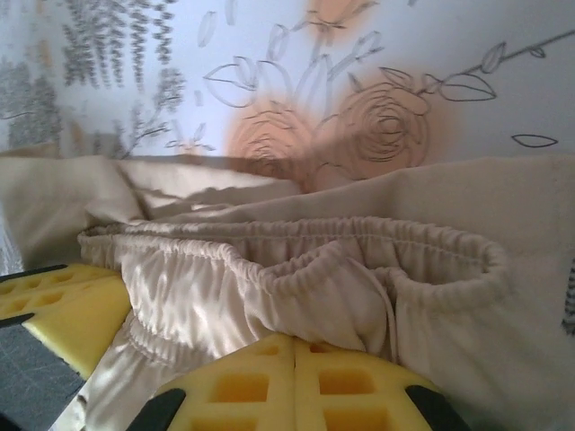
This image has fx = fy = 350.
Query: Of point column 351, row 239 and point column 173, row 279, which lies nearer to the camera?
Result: Point column 351, row 239.
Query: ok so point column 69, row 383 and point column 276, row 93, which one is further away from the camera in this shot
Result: Point column 69, row 383.
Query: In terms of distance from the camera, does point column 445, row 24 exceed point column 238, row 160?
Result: No.
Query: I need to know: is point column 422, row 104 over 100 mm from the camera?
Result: No.
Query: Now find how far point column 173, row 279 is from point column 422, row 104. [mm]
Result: 101 mm.
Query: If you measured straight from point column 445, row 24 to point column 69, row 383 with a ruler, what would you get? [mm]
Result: 177 mm.
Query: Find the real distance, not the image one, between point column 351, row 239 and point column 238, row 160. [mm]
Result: 56 mm.
